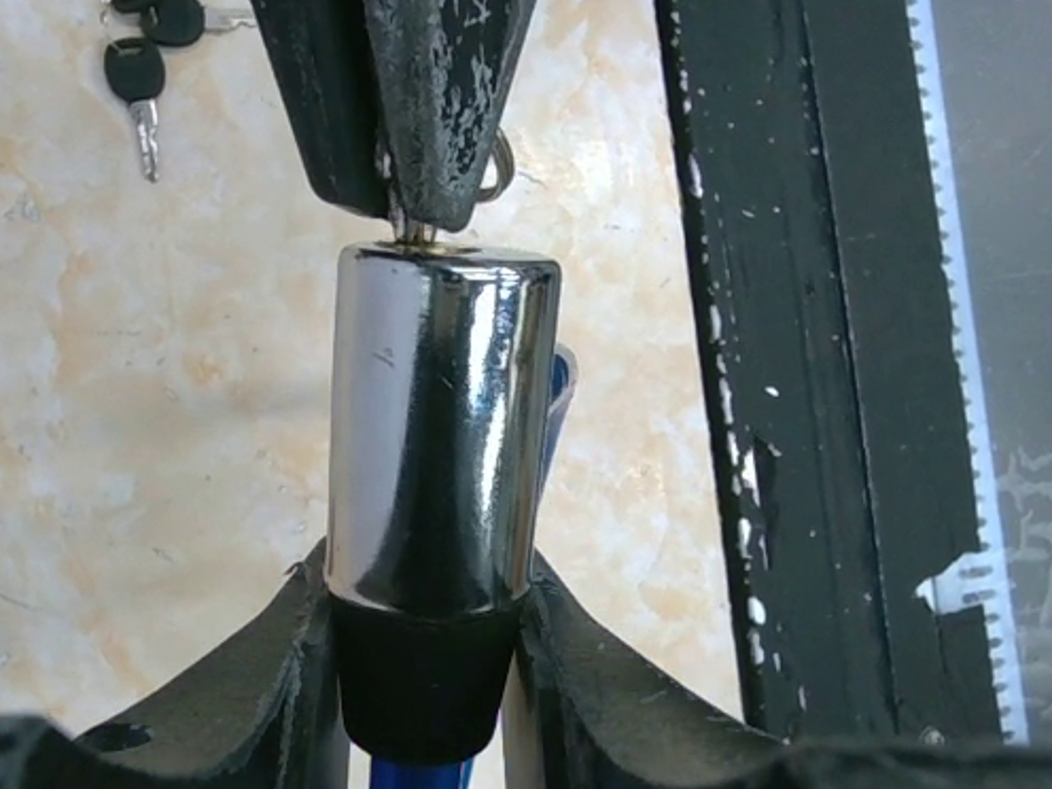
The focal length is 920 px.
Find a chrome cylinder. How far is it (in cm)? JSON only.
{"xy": [448, 308], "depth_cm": 9.1}
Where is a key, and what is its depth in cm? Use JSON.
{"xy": [130, 60], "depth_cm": 34.8}
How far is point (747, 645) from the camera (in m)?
0.392
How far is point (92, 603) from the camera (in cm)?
34.3
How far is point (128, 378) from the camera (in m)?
0.348
